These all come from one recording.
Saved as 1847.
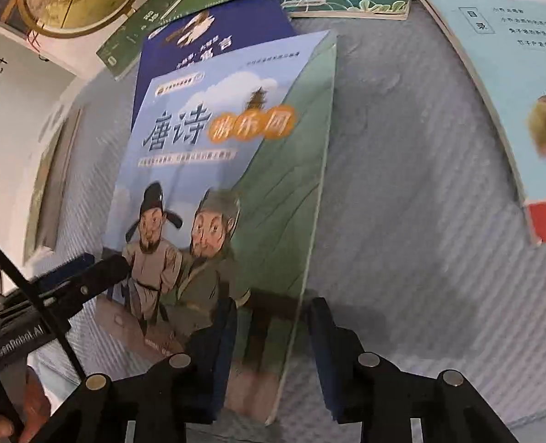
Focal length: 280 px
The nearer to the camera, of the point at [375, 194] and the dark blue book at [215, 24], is the point at [375, 194].
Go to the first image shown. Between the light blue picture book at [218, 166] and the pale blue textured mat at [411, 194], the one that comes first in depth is the pale blue textured mat.
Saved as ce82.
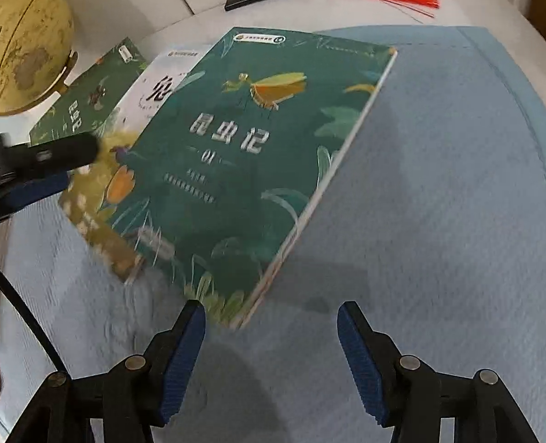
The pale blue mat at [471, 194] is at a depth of 12.5 centimeters.
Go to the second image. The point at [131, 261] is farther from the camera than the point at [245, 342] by 3.7 centimeters.
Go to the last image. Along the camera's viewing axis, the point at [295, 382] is 12.1 centimeters out.
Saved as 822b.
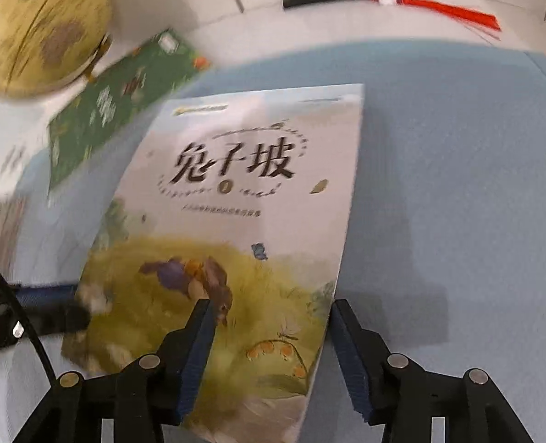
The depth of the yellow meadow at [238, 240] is 13.6 centimeters.
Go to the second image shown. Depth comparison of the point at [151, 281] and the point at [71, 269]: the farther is the point at [71, 269].
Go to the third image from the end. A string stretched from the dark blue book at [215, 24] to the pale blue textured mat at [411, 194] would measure 22.5 centimeters.
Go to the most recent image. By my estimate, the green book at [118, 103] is 24.5 centimeters from the camera.
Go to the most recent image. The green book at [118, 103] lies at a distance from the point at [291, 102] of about 19.2 centimeters.
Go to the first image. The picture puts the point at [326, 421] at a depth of 10.4 centimeters.
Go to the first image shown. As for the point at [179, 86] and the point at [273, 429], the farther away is the point at [179, 86].
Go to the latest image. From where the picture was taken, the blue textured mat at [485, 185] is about 11.7 centimeters away.
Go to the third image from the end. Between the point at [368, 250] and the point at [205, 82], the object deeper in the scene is the point at [205, 82].
